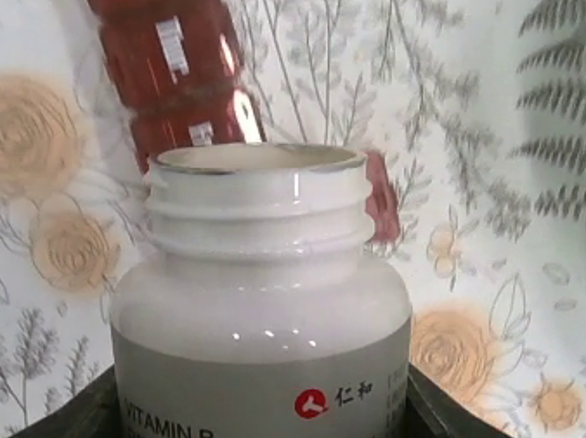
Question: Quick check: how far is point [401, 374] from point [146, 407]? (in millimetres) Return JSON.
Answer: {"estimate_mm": 41}

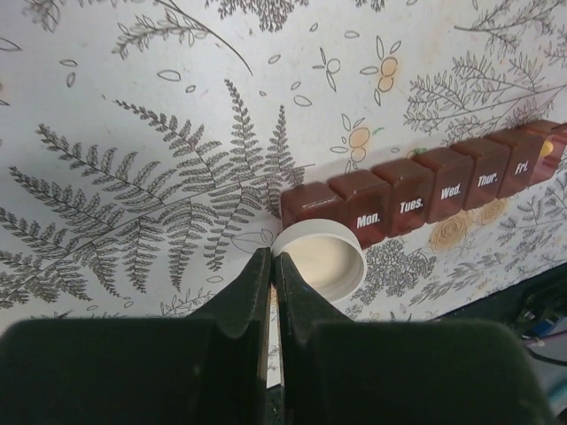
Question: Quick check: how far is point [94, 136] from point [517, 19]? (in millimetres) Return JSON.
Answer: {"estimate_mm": 220}

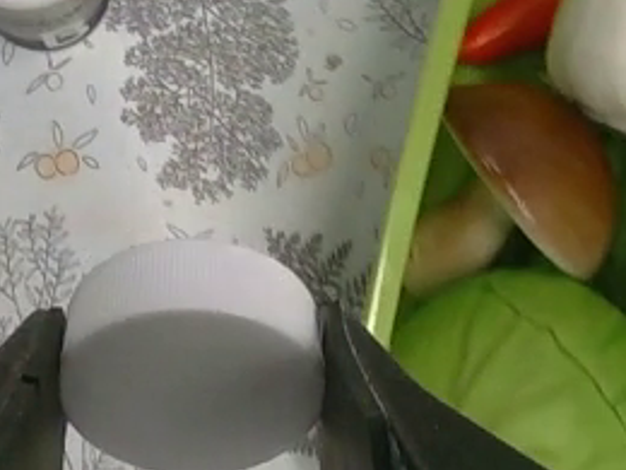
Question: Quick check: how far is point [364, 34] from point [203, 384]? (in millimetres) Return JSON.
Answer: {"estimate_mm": 260}

